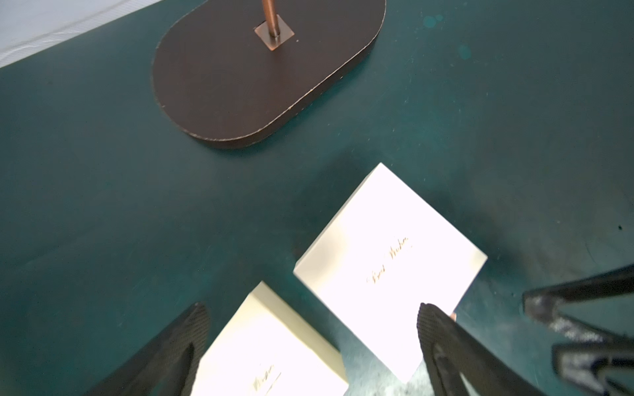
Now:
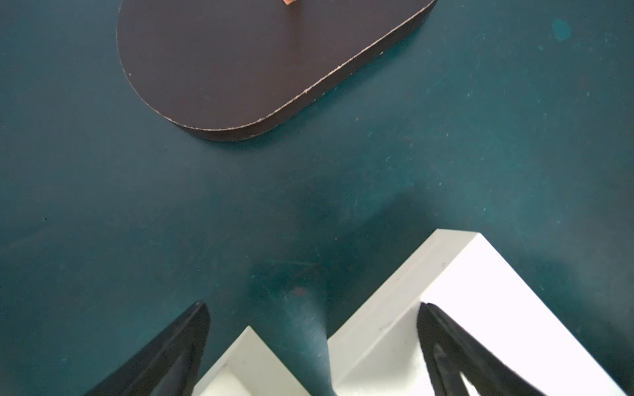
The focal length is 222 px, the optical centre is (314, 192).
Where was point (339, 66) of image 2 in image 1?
[311, 89]
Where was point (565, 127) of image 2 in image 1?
[474, 118]
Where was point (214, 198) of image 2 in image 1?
[228, 190]
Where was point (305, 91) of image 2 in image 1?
[289, 108]
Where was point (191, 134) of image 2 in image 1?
[207, 145]
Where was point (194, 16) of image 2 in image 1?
[206, 62]
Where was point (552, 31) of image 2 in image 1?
[458, 53]
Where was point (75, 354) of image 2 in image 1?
[128, 319]
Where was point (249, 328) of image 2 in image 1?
[262, 282]
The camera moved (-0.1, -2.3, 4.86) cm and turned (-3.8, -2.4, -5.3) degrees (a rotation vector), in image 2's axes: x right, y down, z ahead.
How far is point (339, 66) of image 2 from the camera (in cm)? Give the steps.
Match in image 1: (311, 89)
Lens distortion: small, but non-square pixels can throw off triangulation
Depth by eye ≈ 12.2 cm
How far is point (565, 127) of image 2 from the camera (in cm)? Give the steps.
Match in image 1: (474, 118)
Lens distortion: small
Corrected for the turn = (474, 118) rotated by (3.8, 2.4, 5.3) degrees = (500, 115)
Parallax in x = 500 - 565 = -65 px
Pixels from centre = 500 - 314 = 186 px
Depth = (focal length * move right - pixels from centre * move ahead) / parallax = (222 * (-0.1) - 186 * 4.86) / (-65) = (-22.2 - 903.96) / (-65) = -926.16 / (-65) = 14.2 cm
